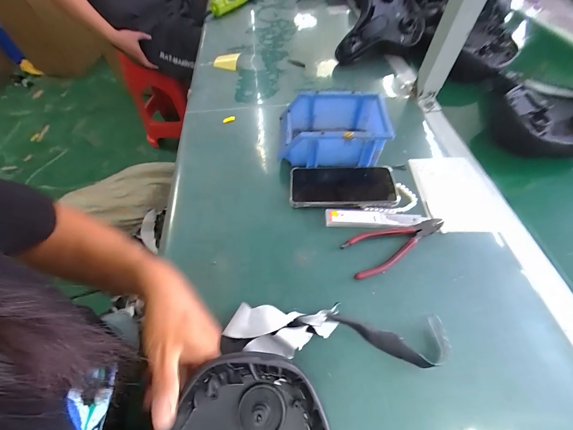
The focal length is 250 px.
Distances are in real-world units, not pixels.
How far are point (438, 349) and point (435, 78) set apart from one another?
1.668 feet

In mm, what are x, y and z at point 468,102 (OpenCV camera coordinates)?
(481, -298, 662)

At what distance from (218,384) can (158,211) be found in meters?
0.81

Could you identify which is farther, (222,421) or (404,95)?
(404,95)

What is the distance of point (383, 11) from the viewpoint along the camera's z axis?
674 millimetres

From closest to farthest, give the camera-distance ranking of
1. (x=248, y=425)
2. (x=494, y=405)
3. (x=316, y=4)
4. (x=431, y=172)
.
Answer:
1. (x=248, y=425)
2. (x=494, y=405)
3. (x=431, y=172)
4. (x=316, y=4)

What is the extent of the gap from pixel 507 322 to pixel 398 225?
0.17 m

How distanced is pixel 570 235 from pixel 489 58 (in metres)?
0.42

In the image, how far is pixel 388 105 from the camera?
58.9 cm

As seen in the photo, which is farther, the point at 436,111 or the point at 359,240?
the point at 436,111

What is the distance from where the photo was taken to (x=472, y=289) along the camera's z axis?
1.053ft

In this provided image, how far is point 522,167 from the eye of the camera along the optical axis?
1.679 feet

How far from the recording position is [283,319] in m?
0.28

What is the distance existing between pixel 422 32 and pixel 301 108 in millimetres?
487

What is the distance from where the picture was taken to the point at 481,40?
2.155 ft

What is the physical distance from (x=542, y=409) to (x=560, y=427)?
0.02m

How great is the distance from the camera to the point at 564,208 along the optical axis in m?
0.48

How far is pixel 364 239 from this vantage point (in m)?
0.36

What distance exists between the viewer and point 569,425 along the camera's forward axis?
9.84 inches

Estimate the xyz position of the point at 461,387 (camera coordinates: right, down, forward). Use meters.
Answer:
(0.186, 0.184, 0.267)

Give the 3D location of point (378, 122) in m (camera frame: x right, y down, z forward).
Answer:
(0.176, -0.177, 0.480)

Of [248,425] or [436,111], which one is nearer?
[248,425]

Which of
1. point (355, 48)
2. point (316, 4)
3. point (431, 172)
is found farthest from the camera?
point (316, 4)
